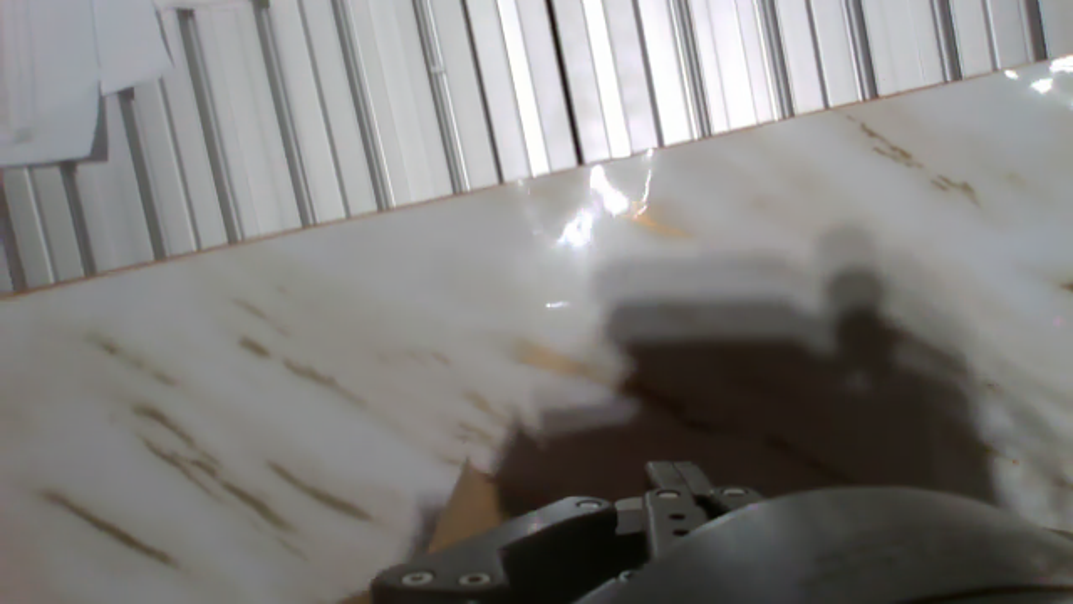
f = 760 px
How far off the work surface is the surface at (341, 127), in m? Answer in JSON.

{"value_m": 0.000}

